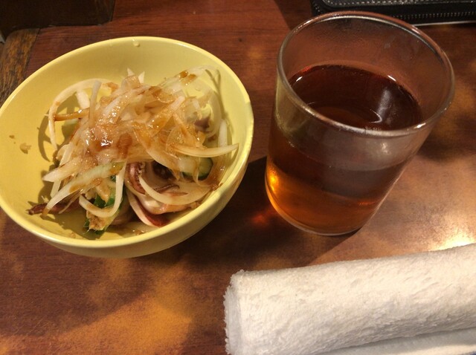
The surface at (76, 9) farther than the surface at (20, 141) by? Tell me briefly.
4.1 inches.
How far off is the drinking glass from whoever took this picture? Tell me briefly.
Close to 11.7 inches.
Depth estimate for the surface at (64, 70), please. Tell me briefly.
Around 13.1 inches.
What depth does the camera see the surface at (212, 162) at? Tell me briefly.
Somewhere near 12.7 inches.
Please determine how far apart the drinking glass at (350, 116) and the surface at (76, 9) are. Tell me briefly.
Just about 8.7 inches.
